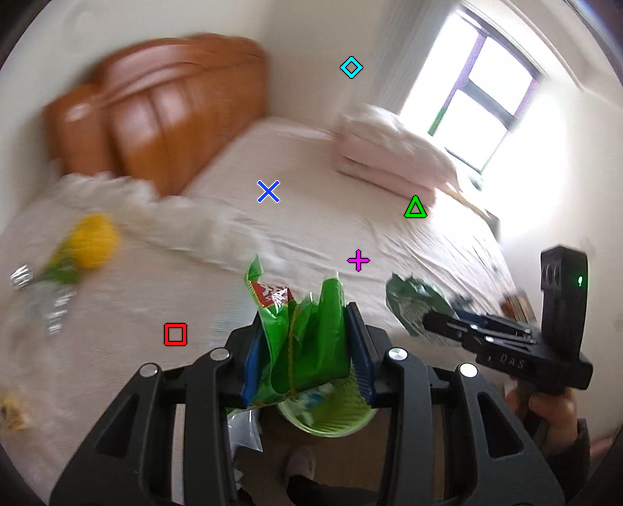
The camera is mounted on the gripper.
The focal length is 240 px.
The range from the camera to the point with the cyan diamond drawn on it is 1243 mm.
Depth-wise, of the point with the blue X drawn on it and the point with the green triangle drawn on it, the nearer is the point with the blue X drawn on it.
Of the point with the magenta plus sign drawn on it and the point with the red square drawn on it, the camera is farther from the point with the magenta plus sign drawn on it.
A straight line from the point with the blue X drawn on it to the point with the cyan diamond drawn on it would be 1137 mm long.
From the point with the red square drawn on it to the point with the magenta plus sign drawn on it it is 698 mm.
